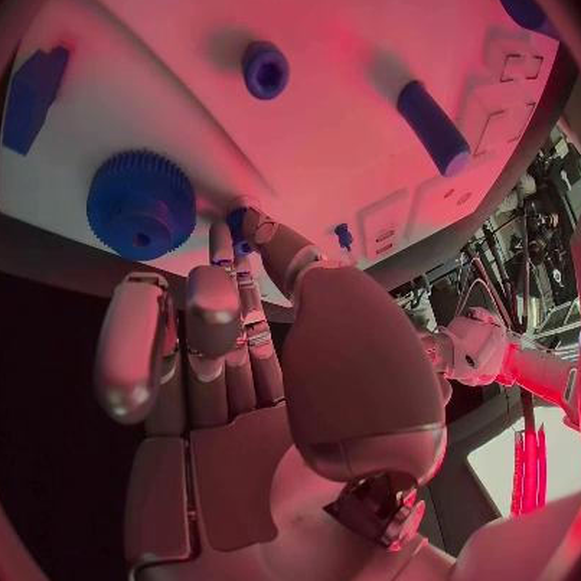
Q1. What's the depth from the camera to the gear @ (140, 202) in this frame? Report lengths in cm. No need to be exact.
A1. I'd estimate 7 centimetres.

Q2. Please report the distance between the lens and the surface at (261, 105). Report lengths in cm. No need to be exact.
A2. Roughly 6 centimetres from the viewpoint.

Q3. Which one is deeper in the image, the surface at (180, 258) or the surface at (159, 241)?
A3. The surface at (180, 258), I'd say.

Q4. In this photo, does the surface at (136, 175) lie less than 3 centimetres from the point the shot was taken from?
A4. no

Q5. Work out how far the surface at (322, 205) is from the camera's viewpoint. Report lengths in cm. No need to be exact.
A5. Depth: 14 centimetres.

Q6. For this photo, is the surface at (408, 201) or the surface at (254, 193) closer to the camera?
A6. I'd say the surface at (254, 193).

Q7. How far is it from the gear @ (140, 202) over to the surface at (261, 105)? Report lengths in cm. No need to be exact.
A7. Around 6 centimetres.

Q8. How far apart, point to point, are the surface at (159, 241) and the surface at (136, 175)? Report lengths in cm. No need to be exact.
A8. Best guess: 3 centimetres.

